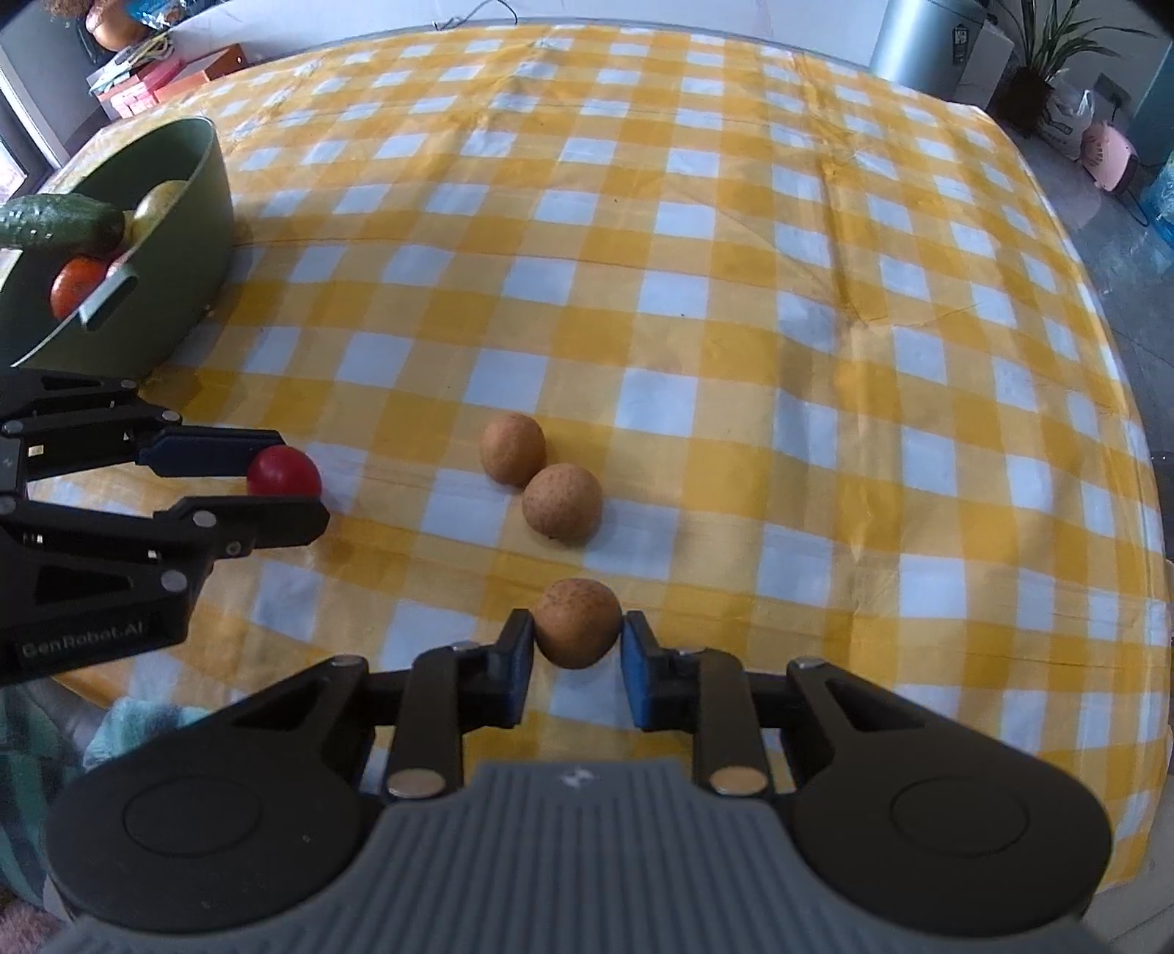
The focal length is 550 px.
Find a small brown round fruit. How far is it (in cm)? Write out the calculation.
Position in the image: (577, 614)
Endpoints: (577, 578), (577, 668)
Apparent span = 668 - 578 = 90 px
Actual span ≈ 2.4 cm
Distance from the camera = focal length * actual span / apparent span = 550 * 2.4 / 90 = 14.7 cm
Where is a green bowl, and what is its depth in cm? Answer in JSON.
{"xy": [144, 310], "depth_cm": 19.1}
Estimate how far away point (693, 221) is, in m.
0.254
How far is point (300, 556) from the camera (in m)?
0.199
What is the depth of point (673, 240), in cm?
24.9
